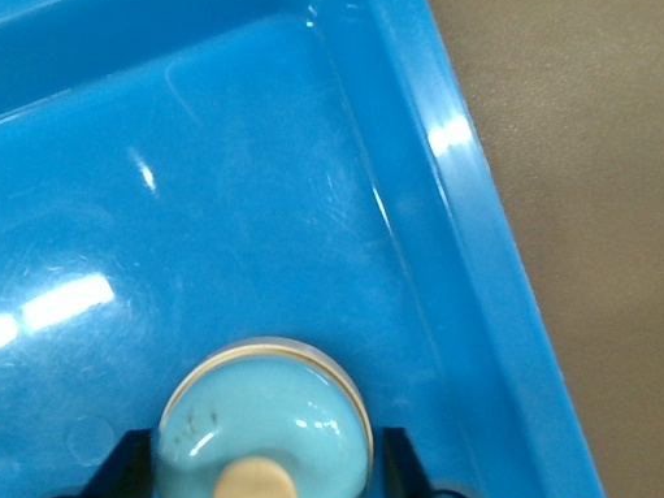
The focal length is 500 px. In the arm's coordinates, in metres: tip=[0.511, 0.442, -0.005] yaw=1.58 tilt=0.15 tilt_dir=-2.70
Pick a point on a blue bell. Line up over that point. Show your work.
Blue bell: at (263, 451)
Where the gripper would land: (266, 446)
Error right in the picture ≈ 0.006 m
Error up in the picture ≈ 0.016 m
Picture right, in the arm's axes = (cos(yaw), sin(yaw)) = (cos(1.58), sin(1.58)) = (-0.009, 1.000)
Picture up, in the arm's axes = (-sin(yaw), cos(yaw)) = (-1.000, -0.009)
Move = error right × picture right + error up × picture up = 0.006 × (-0.009, 1.000) + 0.016 × (-1.000, -0.009) = (-0.016, 0.006) m
Target = tip + move = (0.511, 0.442) + (-0.016, 0.006) = (0.495, 0.448) m
Distance to move = √((-0.016)² + 0.006²) = 0.017 m
Lined up to begin with (within 0.02 m)? 0.017 < 0.02, so yes
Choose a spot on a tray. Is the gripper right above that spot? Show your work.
Tray: at (35, 262)
Where the gripper would land: (266, 446)
Error right in the picture ≈ -0.073 m
Error up in the picture ≈ 0.062 m
Picture right, in the arm's axes = (cos(yaw), sin(yaw)) = (cos(1.58), sin(1.58)) = (-0.009, 1.000)
Picture up, in the arm's axes = (-sin(yaw), cos(yaw)) = (-1.000, -0.009)
Move = error right × picture right + error up × picture up = -0.073 × (-0.009, 1.000) + 0.062 × (-1.000, -0.009) = (-0.061, -0.074) m
Target = tip + move = (0.511, 0.442) + (-0.061, -0.074) = (0.450, 0.368) m
Distance to move = √((-0.061)² + (-0.074)²) = 0.096 m
Lined up (within 0.02 m)? 0.096 ≥ 0.02, so no
